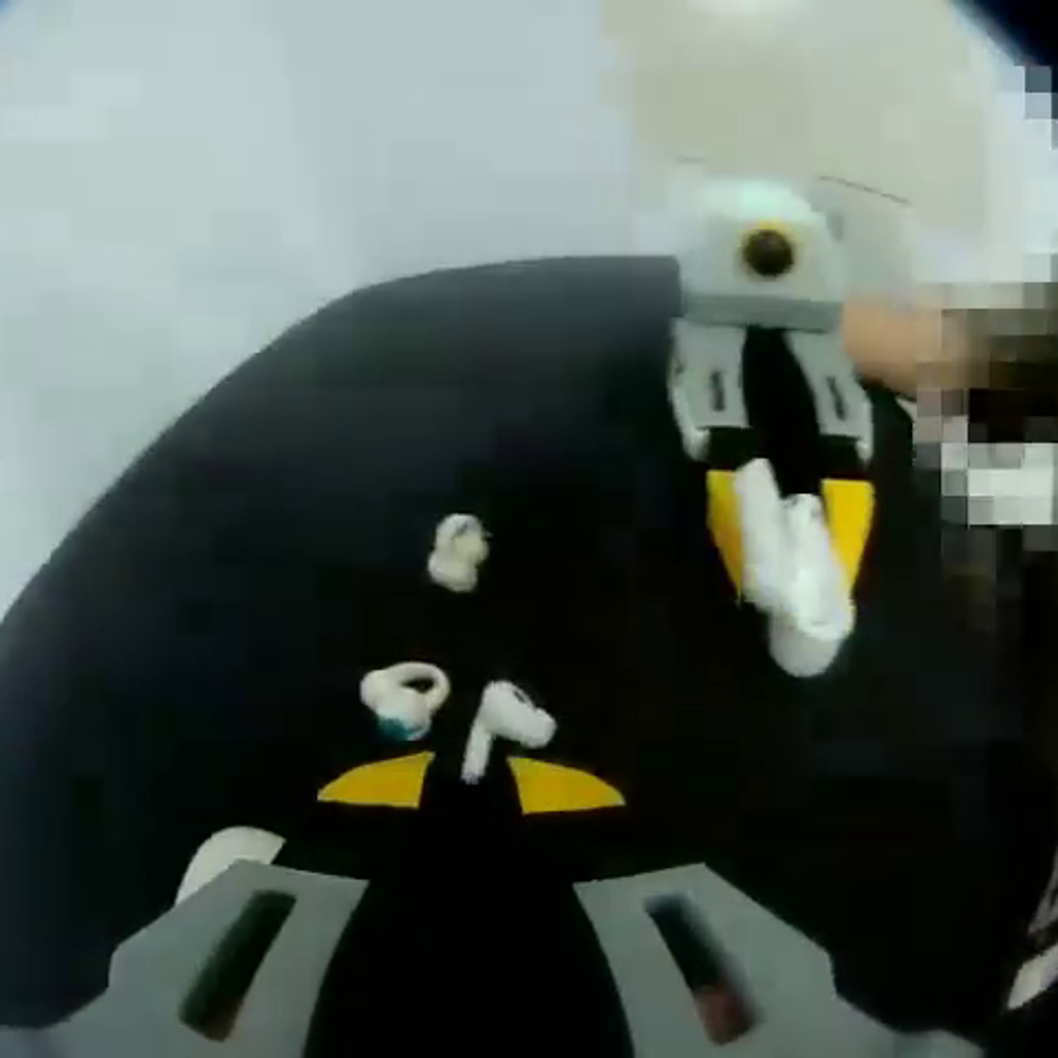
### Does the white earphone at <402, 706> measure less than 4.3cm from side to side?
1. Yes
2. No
1

